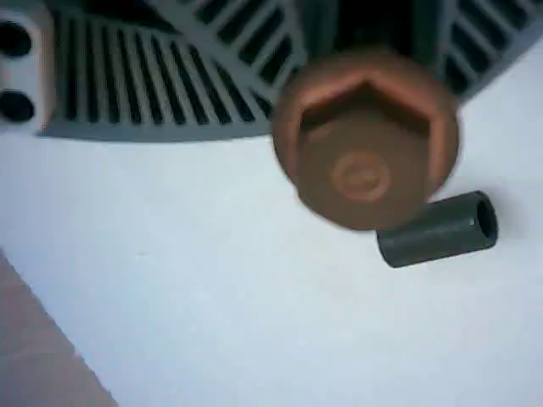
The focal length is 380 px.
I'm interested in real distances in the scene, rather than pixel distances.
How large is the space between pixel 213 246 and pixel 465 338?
93mm

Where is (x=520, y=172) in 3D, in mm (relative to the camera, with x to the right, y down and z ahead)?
(61, -6, 91)

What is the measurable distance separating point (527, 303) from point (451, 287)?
0.019m

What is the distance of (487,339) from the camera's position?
0.119m

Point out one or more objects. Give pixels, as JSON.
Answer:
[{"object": "black sleeve", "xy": [437, 230]}]

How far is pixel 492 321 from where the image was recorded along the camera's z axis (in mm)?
115

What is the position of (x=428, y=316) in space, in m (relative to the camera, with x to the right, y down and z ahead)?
(0.054, 0.038, 0.125)

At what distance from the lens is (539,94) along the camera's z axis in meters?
0.081

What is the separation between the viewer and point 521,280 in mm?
104

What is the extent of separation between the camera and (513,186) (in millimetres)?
93

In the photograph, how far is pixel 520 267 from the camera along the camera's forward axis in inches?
4.03

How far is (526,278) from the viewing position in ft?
0.338

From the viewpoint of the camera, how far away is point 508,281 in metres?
0.106
